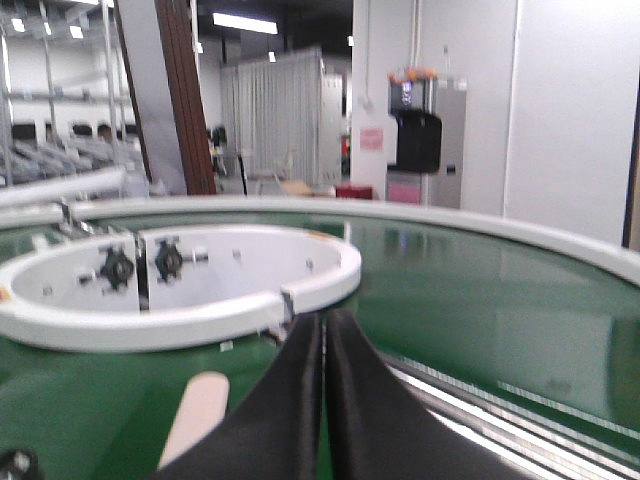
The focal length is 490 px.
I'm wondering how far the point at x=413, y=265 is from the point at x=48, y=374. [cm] 68.1cm.
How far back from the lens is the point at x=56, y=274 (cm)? 92.4cm.
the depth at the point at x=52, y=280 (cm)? 91.5cm.
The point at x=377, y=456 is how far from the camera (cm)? 6.2cm.
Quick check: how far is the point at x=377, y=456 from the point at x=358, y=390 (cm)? 1.9cm.
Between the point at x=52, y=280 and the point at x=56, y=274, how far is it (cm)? 1.4cm.
